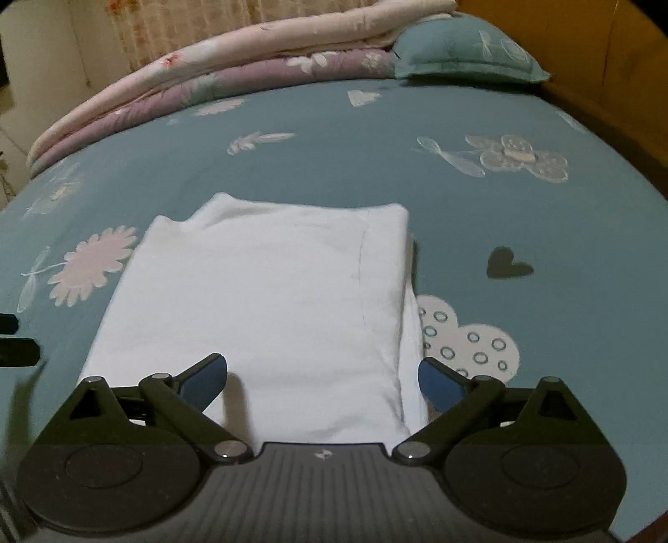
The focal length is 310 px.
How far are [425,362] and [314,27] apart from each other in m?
0.955

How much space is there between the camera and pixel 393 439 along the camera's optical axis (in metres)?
0.138

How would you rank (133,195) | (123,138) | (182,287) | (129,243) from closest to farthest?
(182,287) → (129,243) → (133,195) → (123,138)

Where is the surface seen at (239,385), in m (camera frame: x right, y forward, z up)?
(-0.046, 0.165, -0.052)

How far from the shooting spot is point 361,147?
38.7cm

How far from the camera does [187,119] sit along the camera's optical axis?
68.9cm

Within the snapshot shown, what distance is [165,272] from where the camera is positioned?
23.9cm

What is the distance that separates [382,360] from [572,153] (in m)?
0.497

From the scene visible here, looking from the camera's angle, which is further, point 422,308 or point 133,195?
point 133,195

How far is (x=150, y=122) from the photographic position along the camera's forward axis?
81.4 cm

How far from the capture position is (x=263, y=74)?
751 millimetres

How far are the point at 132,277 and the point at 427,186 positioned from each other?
0.297 meters

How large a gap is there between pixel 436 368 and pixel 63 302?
362mm

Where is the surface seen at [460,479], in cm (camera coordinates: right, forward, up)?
(2.5, 4.6, -3.5)

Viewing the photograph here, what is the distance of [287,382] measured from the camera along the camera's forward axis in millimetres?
164

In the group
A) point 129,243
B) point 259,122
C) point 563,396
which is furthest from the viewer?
point 259,122

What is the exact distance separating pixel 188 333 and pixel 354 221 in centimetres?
14.4

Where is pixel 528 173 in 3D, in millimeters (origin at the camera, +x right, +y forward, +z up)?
(258, 310, 148)

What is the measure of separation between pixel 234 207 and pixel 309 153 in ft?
0.546

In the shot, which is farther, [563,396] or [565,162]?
[565,162]

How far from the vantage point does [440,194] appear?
0.289 metres

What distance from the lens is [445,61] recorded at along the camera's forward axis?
587mm

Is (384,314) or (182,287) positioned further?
(182,287)
